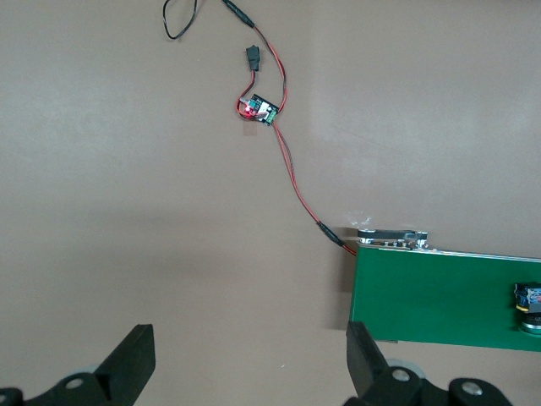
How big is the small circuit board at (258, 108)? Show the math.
Real size ≈ 5.1 cm
Edge pixels: (247, 102), (274, 117)
Size in pixels = √((274 − 247)² + (117 − 102)²) = 31 px
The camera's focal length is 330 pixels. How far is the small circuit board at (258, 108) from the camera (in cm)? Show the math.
Depth = focal length × real size ÷ size in pixels = 330 × 5.1 ÷ 31 = 54.3 cm
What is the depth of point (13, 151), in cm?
56.4
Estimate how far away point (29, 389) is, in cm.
61.1
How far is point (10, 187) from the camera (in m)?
0.571
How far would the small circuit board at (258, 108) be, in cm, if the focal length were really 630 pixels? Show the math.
Depth = focal length × real size ÷ size in pixels = 630 × 5.1 ÷ 31 = 103.6 cm
